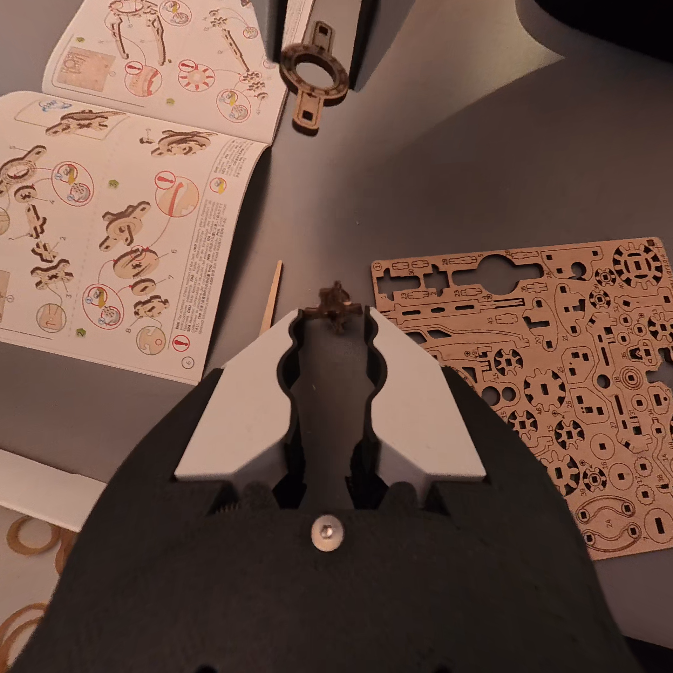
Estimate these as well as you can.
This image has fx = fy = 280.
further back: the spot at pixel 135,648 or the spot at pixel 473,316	the spot at pixel 473,316
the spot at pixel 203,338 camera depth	14.7 centimetres
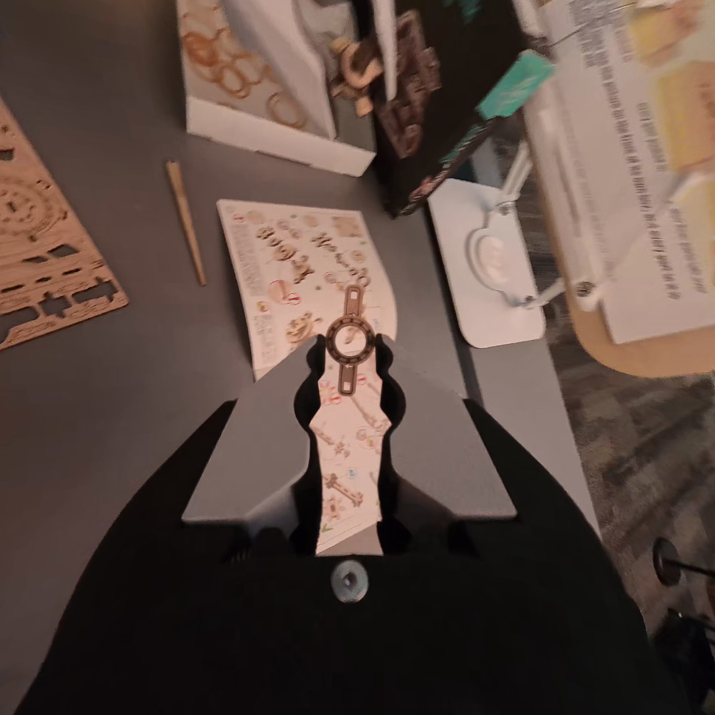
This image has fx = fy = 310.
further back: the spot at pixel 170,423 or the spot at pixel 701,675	the spot at pixel 701,675
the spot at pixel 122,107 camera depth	24.7 centimetres
